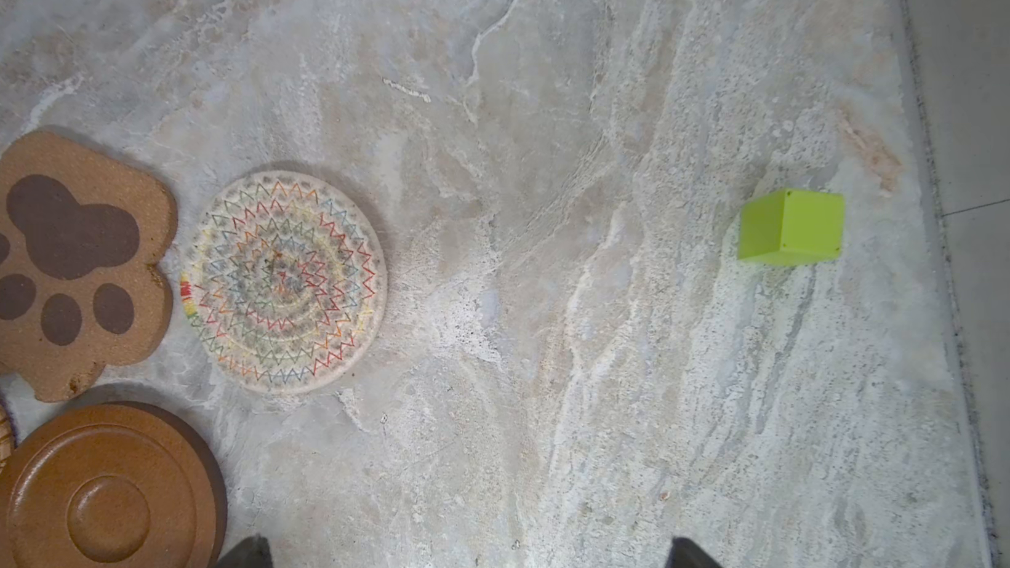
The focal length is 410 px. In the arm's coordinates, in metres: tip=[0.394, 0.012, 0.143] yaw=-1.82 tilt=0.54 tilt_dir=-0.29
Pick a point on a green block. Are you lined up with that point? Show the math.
Green block: at (793, 222)
Where the gripper would land: (456, 438)
Error right in the picture ~ 0.163 m
Error up in the picture ~ 0.104 m
Picture right, in the arm's axes = (cos(yaw), sin(yaw)) = (cos(-1.82), sin(-1.82)) = (-0.247, -0.969)
Picture up, in the arm's axes = (-sin(yaw), cos(yaw)) = (0.969, -0.247)
Move = error right * picture right + error up * picture up = 0.163 * (-0.247, -0.969) + 0.104 * (0.969, -0.247) = (0.061, -0.184) m
Goal = tip + move = (0.394, 0.012) + (0.061, -0.184) = (0.455, -0.172) m
Length of the move = sqrt(0.061**2 + (-0.184)**2) = 0.194 m
Lined up (within 0.02 m)? 0.194 >= 0.02, so no
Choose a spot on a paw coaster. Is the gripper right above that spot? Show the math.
Paw coaster: at (45, 255)
Where the gripper would land: (456, 438)
Error right in the picture ~ -0.215 m
Error up in the picture ~ 0.088 m
Picture right, in the arm's axes = (cos(yaw), sin(yaw)) = (cos(-1.82), sin(-1.82)) = (-0.247, -0.969)
Picture up, in the arm's axes = (-sin(yaw), cos(yaw)) = (0.969, -0.247)
Move = error right * picture right + error up * picture up = -0.215 * (-0.247, -0.969) + 0.088 * (0.969, -0.247) = (0.138, 0.187) m
Goal = tip + move = (0.394, 0.012) + (0.138, 0.187) = (0.532, 0.199) m
Length of the move = sqrt(0.138**2 + 0.187**2) = 0.232 m
Lined up (within 0.02 m)? 0.232 >= 0.02, so no
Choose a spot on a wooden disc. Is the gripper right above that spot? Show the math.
Wooden disc: at (107, 506)
Where the gripper would land: (456, 438)
Error right in the picture ~ -0.181 m
Error up in the picture ~ -0.034 m
Picture right, in the arm's axes = (cos(yaw), sin(yaw)) = (cos(-1.82), sin(-1.82)) = (-0.247, -0.969)
Picture up, in the arm's axes = (-sin(yaw), cos(yaw)) = (0.969, -0.247)
Move = error right * picture right + error up * picture up = -0.181 * (-0.247, -0.969) + (-0.034) * (0.969, -0.247) = (0.012, 0.184) m
Goal = tip + move = (0.394, 0.012) + (0.012, 0.184) = (0.406, 0.196) m
Length of the move = sqrt(0.012**2 + 0.184**2) = 0.184 m
Lined up (within 0.02 m)? 0.184 >= 0.02, so no
